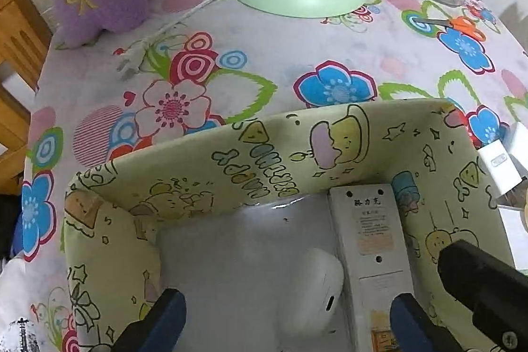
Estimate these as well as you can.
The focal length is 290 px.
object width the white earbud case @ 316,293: 3 cm
